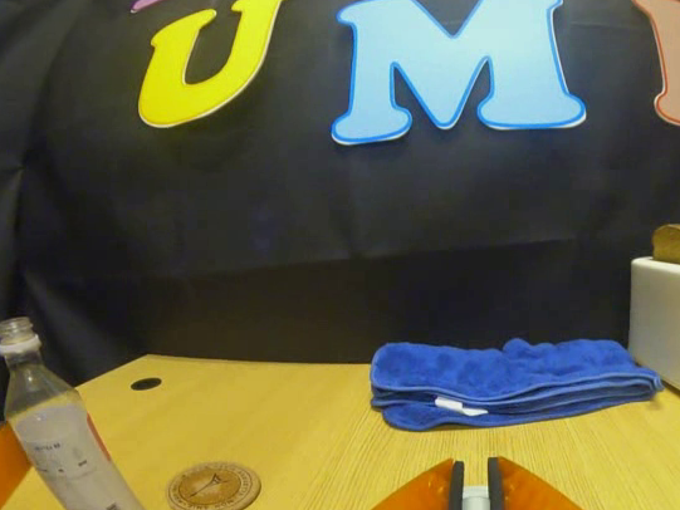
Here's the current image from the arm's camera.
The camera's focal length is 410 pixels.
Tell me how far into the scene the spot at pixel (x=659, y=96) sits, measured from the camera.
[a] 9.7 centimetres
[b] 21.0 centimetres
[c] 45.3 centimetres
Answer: [c] 45.3 centimetres
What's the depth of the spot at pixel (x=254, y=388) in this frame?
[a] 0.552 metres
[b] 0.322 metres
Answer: [a] 0.552 metres
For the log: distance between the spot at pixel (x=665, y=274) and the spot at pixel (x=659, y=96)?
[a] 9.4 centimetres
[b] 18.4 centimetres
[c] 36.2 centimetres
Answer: [c] 36.2 centimetres
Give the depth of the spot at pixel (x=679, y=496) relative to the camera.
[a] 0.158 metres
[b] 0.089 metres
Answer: [a] 0.158 metres
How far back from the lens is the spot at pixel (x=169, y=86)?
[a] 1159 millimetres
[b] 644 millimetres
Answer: [b] 644 millimetres
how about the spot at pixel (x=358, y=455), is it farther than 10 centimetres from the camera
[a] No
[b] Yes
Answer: [b] Yes
